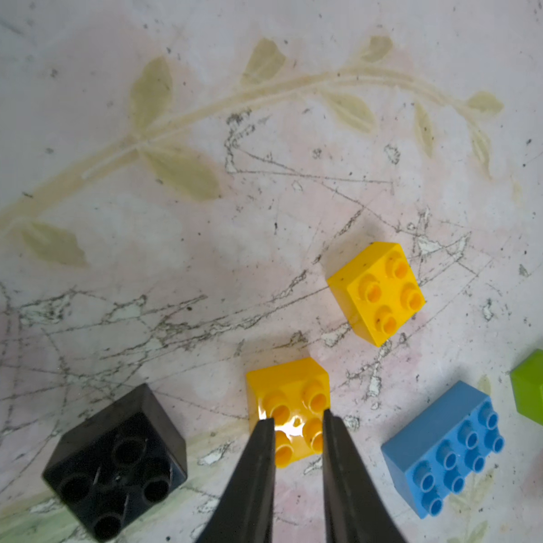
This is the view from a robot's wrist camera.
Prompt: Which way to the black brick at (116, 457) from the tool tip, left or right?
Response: left

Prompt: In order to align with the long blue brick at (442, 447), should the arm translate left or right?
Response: right

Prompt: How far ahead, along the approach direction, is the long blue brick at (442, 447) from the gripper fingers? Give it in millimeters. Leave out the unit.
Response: 37

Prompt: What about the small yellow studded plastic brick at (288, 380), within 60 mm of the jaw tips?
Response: Yes

